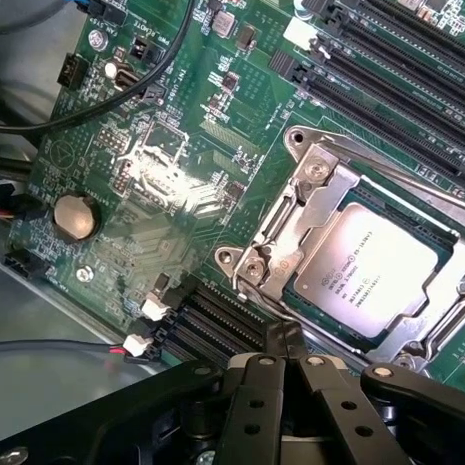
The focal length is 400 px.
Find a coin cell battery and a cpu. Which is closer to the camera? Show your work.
Coin cell battery: pixel (73, 216), depth ≈ 17.1 cm
Cpu: pixel (372, 269), depth ≈ 14.4 cm
Depths: 14.4 < 17.1
Closer to the camera: cpu
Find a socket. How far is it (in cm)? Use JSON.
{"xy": [277, 241], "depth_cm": 15.2}
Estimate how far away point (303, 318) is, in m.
0.158
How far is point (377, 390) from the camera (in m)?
0.100
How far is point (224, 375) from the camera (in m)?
0.110
